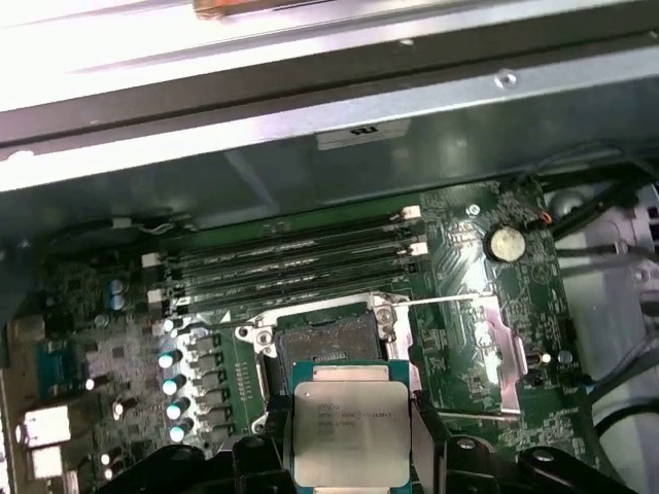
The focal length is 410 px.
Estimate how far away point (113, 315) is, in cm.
24.0
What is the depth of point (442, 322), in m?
0.238
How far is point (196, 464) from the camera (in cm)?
10.0
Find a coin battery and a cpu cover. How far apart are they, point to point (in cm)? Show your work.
Coin battery: at (504, 243), depth ≈ 23.5 cm
Cpu cover: at (499, 353), depth ≈ 23.7 cm
Difference in the image plane ≈ 6.4 cm
Depth difference = 23.7 - 23.5 = 0.2 cm
Distance = sqrt(difference in the image plane^2 + depth difference^2) = sqrt(6.4^2 + 0.2^2) = 6.4 cm
